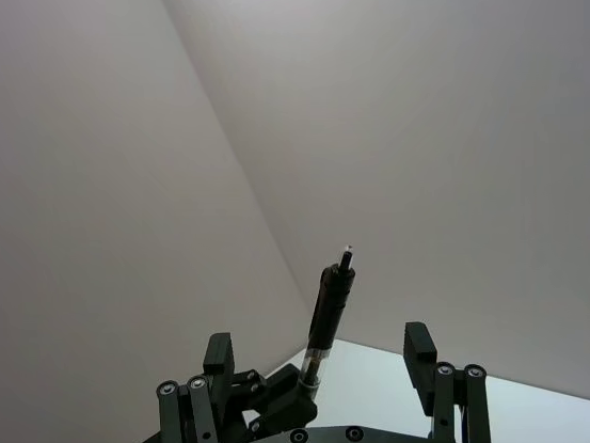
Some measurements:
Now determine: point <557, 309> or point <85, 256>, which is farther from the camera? point <85, 256>
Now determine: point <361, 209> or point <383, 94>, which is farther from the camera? point <361, 209>
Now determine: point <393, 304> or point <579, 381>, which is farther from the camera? point <393, 304>
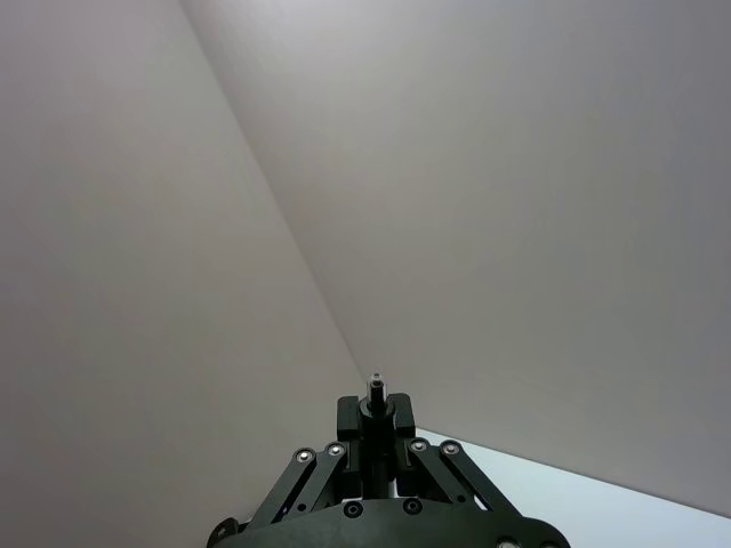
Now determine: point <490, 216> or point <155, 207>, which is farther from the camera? point <155, 207>
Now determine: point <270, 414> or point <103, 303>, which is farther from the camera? point <270, 414>
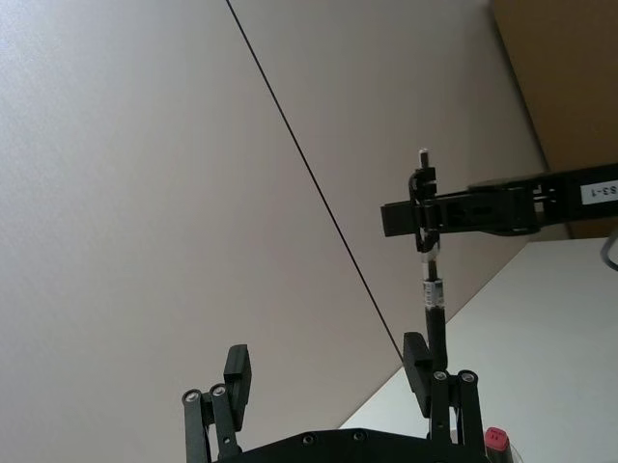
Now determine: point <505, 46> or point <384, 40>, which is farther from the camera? point <505, 46>
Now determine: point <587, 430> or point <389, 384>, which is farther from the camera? point <389, 384>
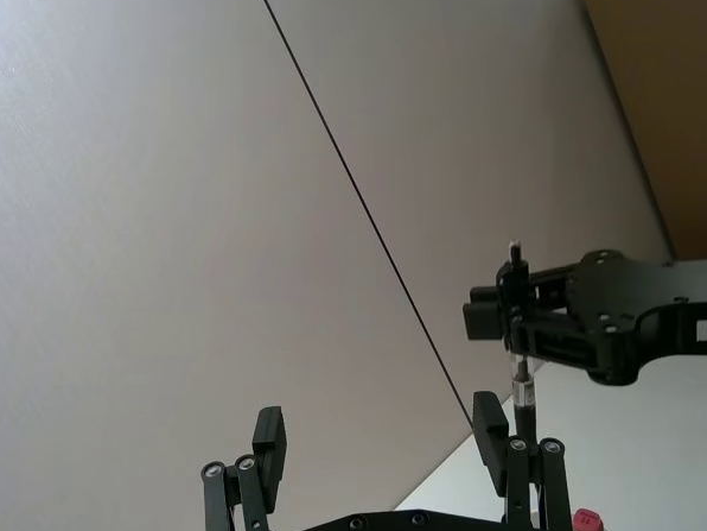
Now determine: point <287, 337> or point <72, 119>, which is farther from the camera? point <287, 337>
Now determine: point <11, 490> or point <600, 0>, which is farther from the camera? point <600, 0>
